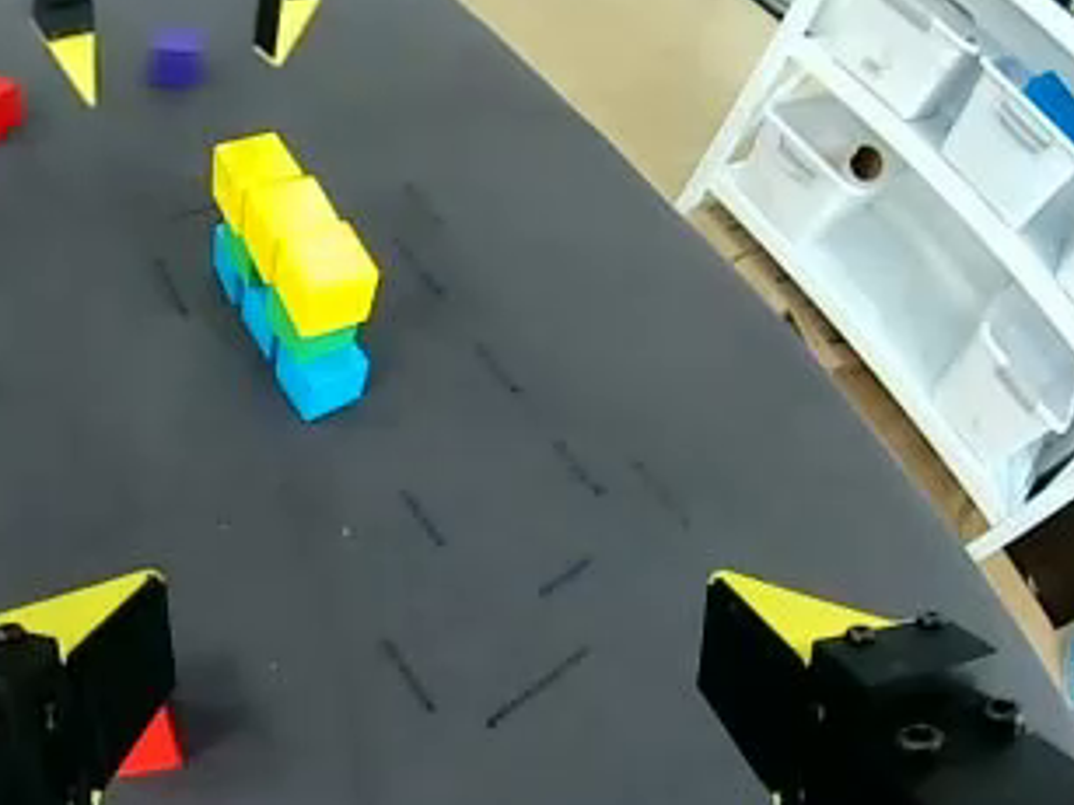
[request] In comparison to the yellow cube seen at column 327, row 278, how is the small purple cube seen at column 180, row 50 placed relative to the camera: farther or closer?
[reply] farther
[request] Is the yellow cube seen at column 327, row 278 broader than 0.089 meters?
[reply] no
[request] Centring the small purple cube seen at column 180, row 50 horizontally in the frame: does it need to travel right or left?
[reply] right
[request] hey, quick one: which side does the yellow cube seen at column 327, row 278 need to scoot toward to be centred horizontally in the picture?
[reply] right
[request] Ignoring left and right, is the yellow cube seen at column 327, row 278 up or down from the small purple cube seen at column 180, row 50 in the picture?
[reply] down
